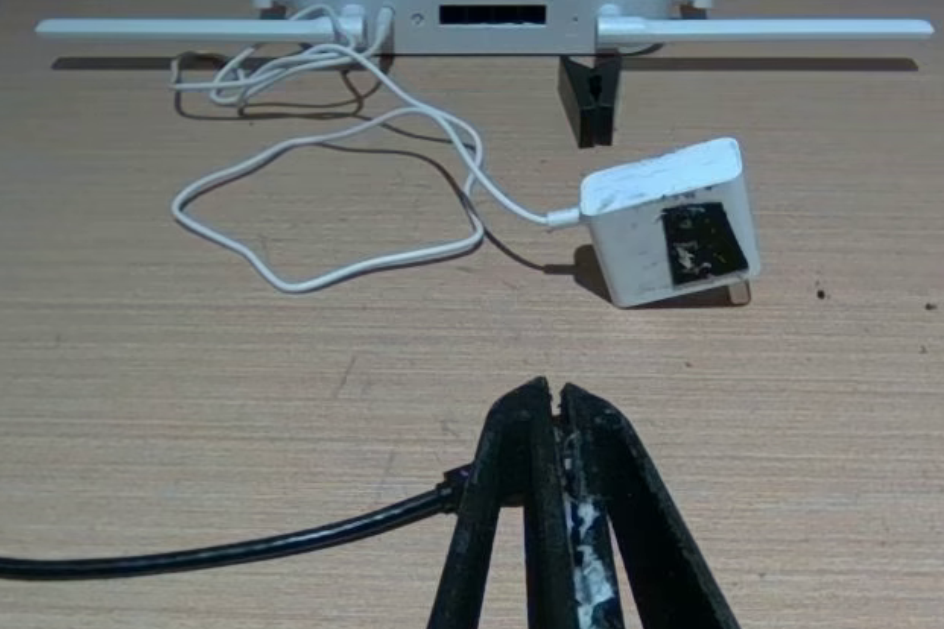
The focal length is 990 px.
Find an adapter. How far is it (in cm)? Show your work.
Location: (668, 204)
Endpoints: (594, 239), (750, 206)
Size in pixels = sqrt((750 - 594)**2 + (239 - 206)**2) = 159 px
Actual size ~ 5.7 cm
Distance from the camera = focal length * actual size / size in pixels = 990 * 5.7 / 159 = 35.5 cm
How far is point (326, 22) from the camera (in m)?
0.532
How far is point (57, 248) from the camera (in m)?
0.430
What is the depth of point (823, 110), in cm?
50.7
